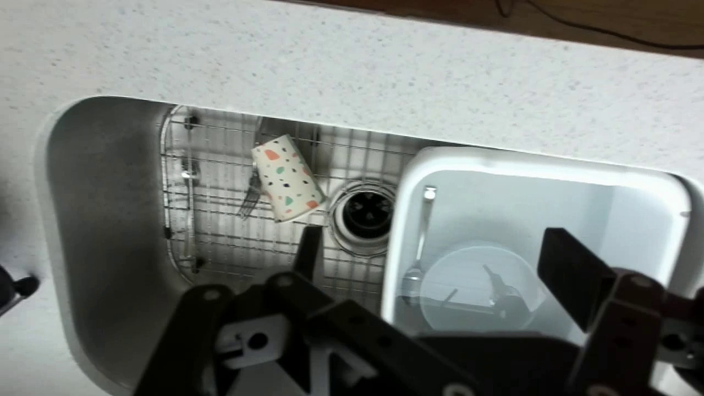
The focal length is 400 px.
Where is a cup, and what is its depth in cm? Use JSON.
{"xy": [289, 178], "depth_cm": 55.3}
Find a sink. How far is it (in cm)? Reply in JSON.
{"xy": [105, 220], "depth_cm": 54.0}
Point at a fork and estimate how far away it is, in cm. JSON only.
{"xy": [251, 196], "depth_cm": 64.6}
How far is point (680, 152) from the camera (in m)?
0.369
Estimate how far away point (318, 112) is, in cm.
37.2
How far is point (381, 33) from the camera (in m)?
0.341
